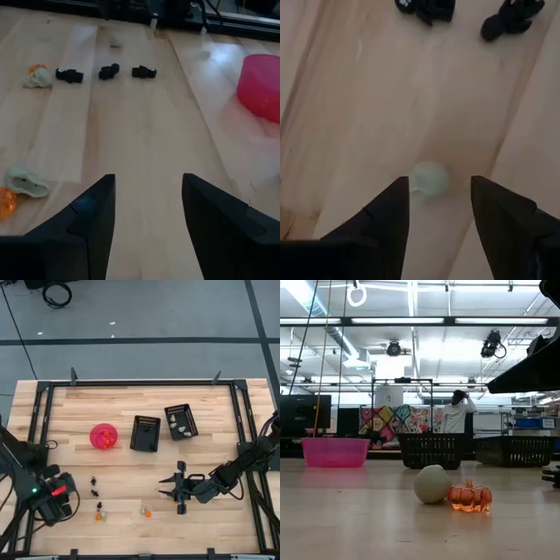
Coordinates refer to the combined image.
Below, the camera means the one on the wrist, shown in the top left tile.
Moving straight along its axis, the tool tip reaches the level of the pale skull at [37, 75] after 21.3 centimeters.
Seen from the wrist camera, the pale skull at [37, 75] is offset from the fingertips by 11.3 centimeters to the left.
